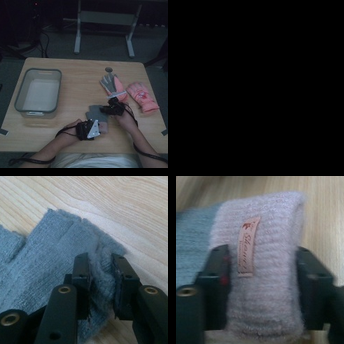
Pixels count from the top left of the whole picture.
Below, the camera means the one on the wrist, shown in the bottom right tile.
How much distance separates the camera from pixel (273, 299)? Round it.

Close to 8cm.

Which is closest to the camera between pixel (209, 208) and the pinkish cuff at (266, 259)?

That would be the pinkish cuff at (266, 259).

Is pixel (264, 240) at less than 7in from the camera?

yep

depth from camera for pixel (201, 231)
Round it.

About 13cm.

